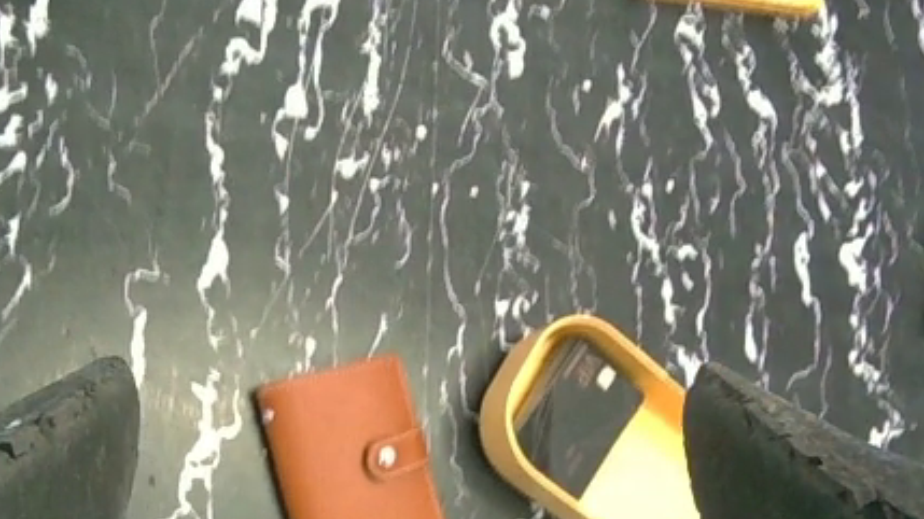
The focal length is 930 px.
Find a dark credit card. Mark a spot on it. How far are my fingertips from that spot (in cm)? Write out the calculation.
Where the fingertips would meet: at (409, 374), depth ≈ 14.9 cm
Dark credit card: at (584, 399), depth ≈ 54.4 cm
Forward = object depth − fingertip depth = 54.4 − 14.9 = 39.5 cm
Right of the fingertips ≈ 9.6 cm
Down from the fingertips ≈ 6.2 cm
Total distance = √(forward² + right² + down²) = √(39.5² + 9.6² + 6.2²) = 41.1 cm
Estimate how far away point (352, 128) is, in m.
0.555
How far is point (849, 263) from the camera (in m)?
0.702
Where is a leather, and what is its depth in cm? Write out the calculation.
Pixel: (343, 431)
Opposite edges: (278, 488), (427, 446)
Apparent size = √((427 − 278)² + (488 − 446)²) = 155 px
Physical size ≈ 8.1 cm
Depth = focal length × physical size / apparent size = 930 × 8.1 / 155 = 48.6 cm
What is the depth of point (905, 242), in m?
0.735
